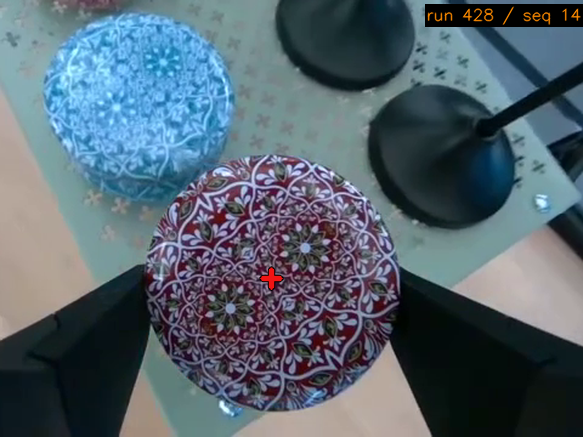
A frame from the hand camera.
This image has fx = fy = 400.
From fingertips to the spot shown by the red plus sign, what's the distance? Around 2.0 cm to the spot shown by the red plus sign.
